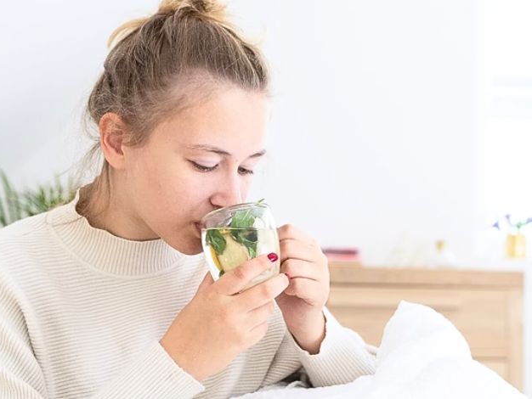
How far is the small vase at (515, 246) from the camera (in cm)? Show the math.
Endpoints: (515, 232), (515, 259)
True size ≈ 12.0 cm
Size in the image = 259 - 232 = 27 px
Focal length ≈ 990 px
Depth = focal length * true size / size in the image = 990 * 12.0 / 27 = 440.0 cm
